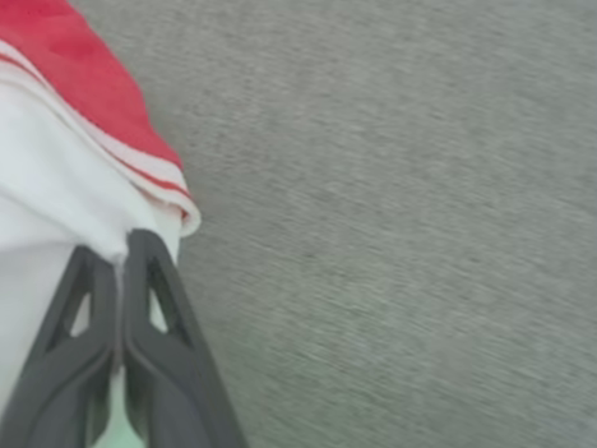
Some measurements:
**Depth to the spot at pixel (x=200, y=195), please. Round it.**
19 centimeters.

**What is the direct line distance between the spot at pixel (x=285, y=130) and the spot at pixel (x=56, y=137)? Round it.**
10 centimeters.

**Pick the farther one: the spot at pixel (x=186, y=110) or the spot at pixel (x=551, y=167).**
The spot at pixel (x=551, y=167).

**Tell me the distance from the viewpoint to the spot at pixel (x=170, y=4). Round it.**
21 centimeters.

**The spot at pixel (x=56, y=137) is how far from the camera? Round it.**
11 centimeters.

